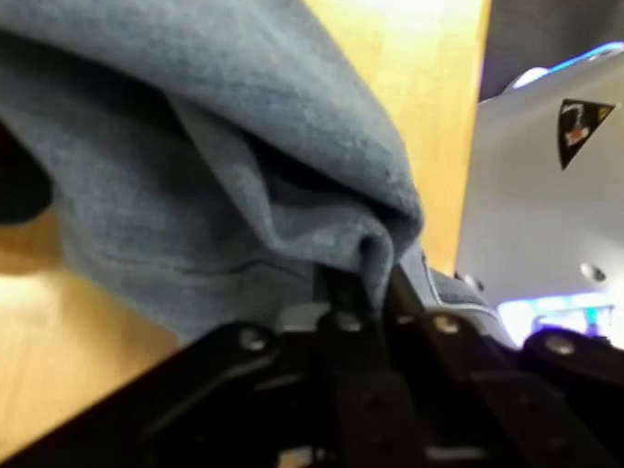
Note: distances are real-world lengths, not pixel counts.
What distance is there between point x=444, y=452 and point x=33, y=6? 3.9 in
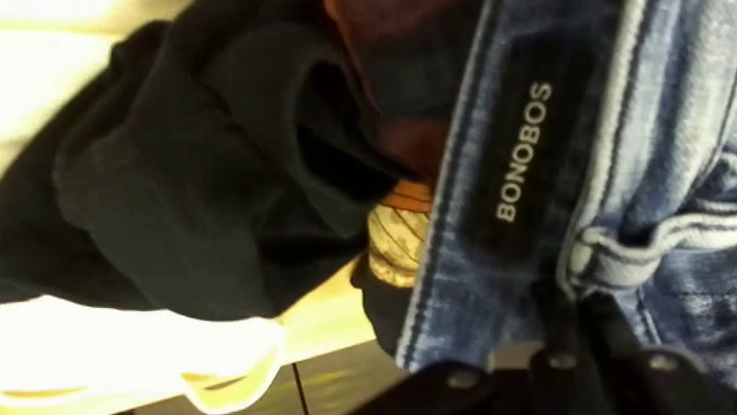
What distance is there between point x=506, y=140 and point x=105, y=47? 6.0 in
